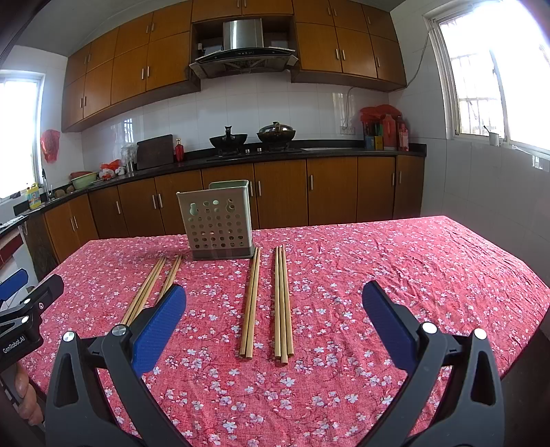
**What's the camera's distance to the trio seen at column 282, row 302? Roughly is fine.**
29 centimeters

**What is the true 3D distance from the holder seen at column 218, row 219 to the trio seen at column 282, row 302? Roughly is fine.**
20 centimeters

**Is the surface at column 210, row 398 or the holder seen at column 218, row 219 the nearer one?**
the surface at column 210, row 398

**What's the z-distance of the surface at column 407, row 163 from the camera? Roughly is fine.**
157 centimeters

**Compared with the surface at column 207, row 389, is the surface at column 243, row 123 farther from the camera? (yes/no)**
yes

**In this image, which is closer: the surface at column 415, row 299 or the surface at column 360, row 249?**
the surface at column 415, row 299

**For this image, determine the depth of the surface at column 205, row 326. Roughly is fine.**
25 centimeters

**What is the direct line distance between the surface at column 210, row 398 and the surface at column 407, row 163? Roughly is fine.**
201 centimeters

